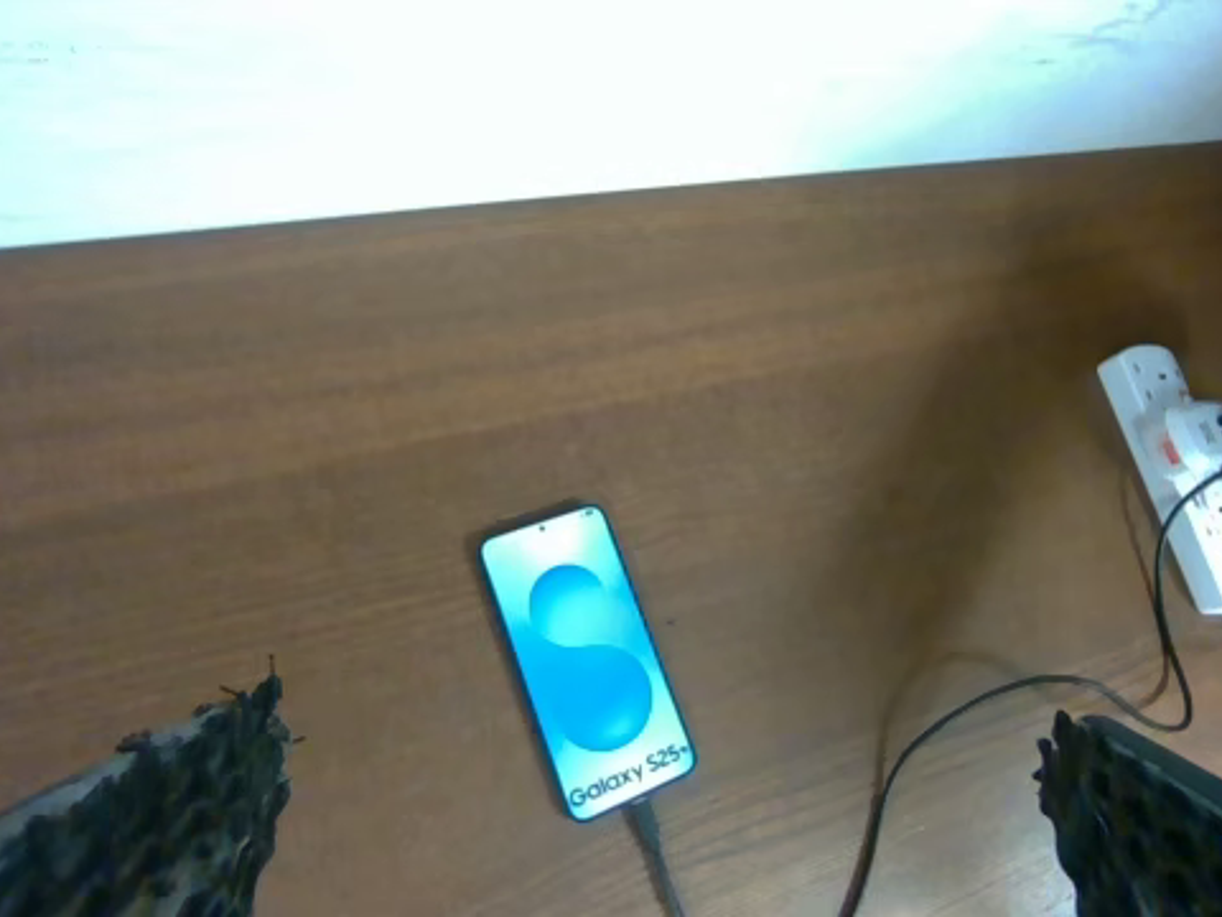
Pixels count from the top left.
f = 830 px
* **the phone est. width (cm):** 7.3
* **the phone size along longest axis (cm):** 16.0
